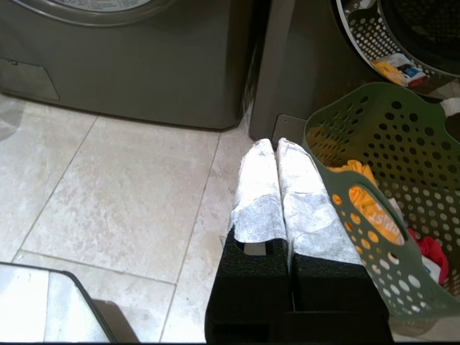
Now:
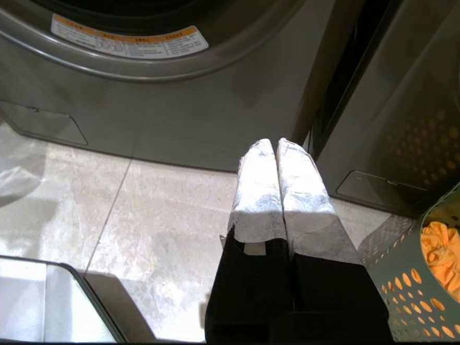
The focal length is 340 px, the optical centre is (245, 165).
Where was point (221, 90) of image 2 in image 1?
[163, 36]
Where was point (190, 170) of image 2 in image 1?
[148, 125]
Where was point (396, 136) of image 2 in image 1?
[303, 74]
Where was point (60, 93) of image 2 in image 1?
[35, 43]
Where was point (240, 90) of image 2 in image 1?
[177, 35]
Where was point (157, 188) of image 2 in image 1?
[118, 139]
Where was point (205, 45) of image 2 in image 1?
out of view
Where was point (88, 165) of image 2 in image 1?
[59, 120]
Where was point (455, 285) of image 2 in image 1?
[360, 202]
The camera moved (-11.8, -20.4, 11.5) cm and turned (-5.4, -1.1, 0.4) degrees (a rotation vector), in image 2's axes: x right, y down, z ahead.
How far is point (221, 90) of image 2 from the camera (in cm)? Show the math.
Same point in image 1: (163, 36)
Lens distortion: small
Without the rotation = (163, 36) rotated by (5.4, 1.1, -0.4) degrees = (166, -1)
Shift in y = -1 - 90 = -91 px
Pixels from centre = -1 - 165 = -166 px
Depth = (focal length × move down - pixels from centre × move ahead) / shift = (340 × (-20.4) - (-166) × 11.5) / (-91) = (-6936 - (-1909)) / (-91) = -5027 / (-91) = 55.2 cm
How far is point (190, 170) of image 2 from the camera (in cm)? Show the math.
Same point in image 1: (148, 125)
Lens distortion: small
Without the rotation = (148, 125) rotated by (5.4, 1.1, -0.4) degrees = (153, 93)
Shift in y = 93 - 170 = -77 px
Pixels from centre = 93 - 165 = -72 px
Depth = (focal length × move down - pixels from centre × move ahead) / shift = (340 × (-20.4) - (-72) × 11.5) / (-77) = (-6936 - (-828)) / (-77) = -6108 / (-77) = 79.3 cm
